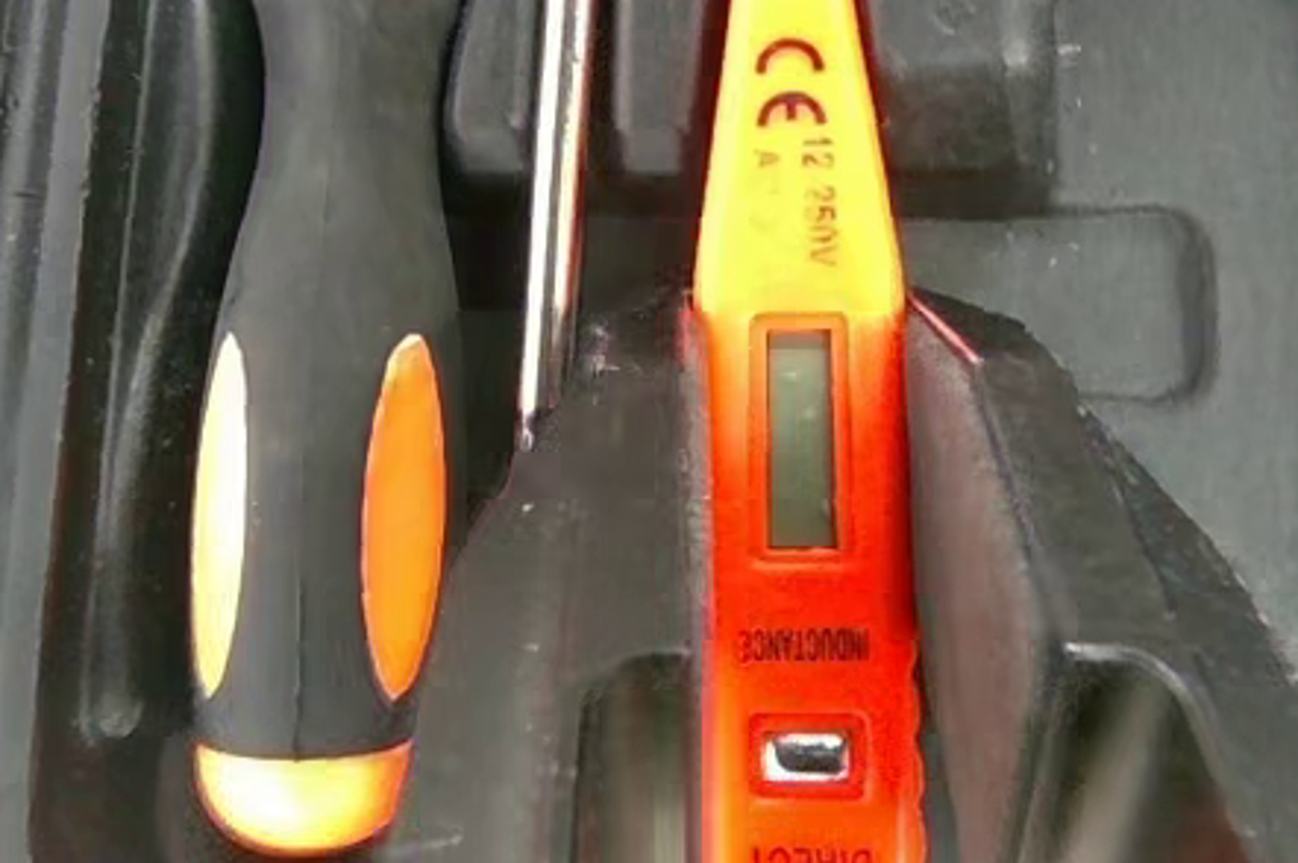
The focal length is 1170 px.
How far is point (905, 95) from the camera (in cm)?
9.9
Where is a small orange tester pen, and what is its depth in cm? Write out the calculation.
Pixel: (797, 268)
Endpoints: (693, 281), (902, 278)
Span in pixels = √((902 - 693)² + (281 - 278)²) = 209 px
Real span ≈ 1.6 cm
Depth = focal length × real span / span in pixels = 1170 × 1.6 / 209 = 9.0 cm
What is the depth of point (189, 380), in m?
0.109
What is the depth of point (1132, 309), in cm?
10.9
